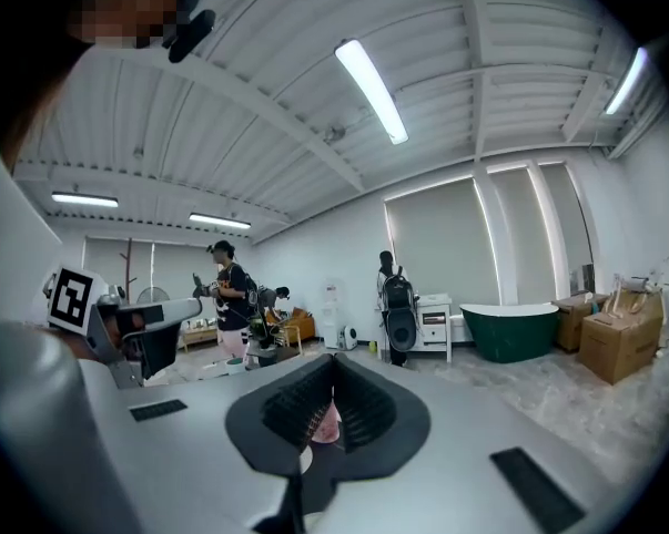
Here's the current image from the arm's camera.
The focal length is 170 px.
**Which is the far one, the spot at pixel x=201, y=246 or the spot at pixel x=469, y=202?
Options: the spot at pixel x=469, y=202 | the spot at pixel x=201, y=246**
the spot at pixel x=201, y=246

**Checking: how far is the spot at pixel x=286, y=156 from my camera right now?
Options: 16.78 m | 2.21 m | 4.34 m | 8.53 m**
2.21 m

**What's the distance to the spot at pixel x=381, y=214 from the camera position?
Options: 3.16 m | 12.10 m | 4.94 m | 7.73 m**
3.16 m

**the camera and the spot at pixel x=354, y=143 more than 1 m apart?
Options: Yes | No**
Yes

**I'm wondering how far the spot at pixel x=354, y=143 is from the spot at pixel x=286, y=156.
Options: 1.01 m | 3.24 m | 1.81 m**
1.01 m

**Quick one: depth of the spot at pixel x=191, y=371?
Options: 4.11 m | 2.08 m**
2.08 m

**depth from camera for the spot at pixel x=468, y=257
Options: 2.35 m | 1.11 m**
2.35 m

